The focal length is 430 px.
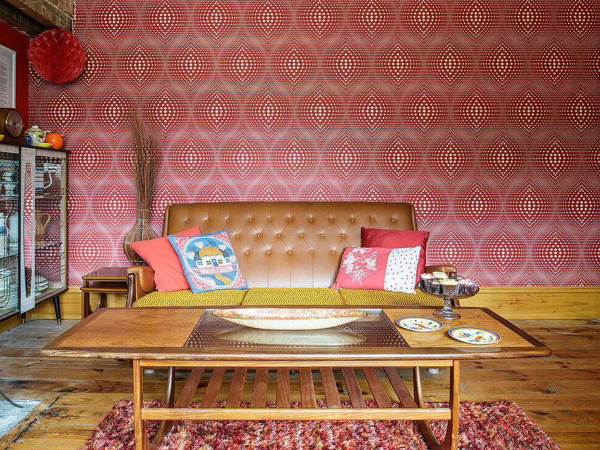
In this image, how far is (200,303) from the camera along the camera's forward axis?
7.64 ft

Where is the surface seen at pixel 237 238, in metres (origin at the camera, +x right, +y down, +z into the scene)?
(-0.44, 0.10, 2.97)

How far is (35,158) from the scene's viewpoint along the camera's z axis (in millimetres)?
3018

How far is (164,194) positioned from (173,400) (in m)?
1.86

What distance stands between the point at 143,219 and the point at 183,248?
860 mm

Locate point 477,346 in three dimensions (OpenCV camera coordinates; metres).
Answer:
(0.57, 0.39, 1.38)

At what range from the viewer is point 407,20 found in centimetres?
346

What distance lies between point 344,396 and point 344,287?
770 mm

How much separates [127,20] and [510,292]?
12.5 ft

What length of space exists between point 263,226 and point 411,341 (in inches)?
68.8

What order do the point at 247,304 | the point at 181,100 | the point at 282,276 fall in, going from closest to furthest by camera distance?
the point at 247,304 → the point at 282,276 → the point at 181,100

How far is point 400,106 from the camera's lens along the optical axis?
347 centimetres

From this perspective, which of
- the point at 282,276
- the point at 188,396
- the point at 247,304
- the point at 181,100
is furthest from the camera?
the point at 181,100

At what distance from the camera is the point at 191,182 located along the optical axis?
3.44 metres

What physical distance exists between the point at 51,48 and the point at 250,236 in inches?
79.8

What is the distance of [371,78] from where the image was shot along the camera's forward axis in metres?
3.45

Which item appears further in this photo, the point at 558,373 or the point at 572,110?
the point at 572,110

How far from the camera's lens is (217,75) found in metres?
3.42

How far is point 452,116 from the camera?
11.4 feet

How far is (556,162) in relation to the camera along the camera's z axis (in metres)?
3.53

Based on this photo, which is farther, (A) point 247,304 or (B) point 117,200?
(B) point 117,200

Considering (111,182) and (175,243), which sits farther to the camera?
(111,182)

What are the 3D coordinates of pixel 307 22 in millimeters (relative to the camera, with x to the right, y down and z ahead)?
(58, -1623, 3422)
